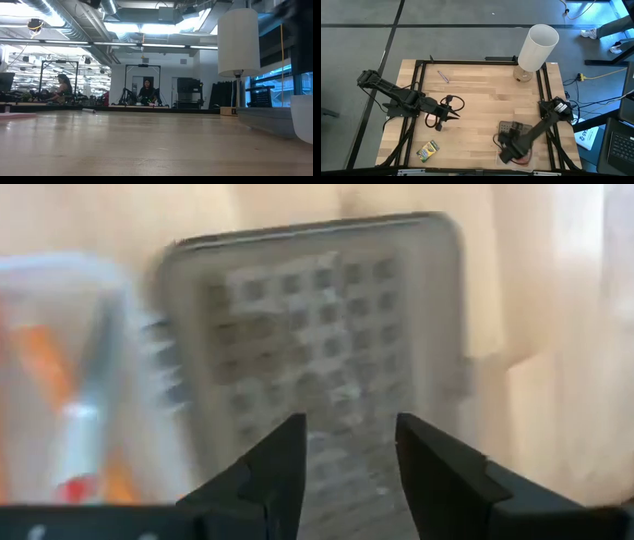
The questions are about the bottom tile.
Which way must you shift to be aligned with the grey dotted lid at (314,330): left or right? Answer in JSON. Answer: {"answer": "left"}
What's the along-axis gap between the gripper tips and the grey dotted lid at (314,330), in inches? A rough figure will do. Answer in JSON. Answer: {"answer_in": 3}
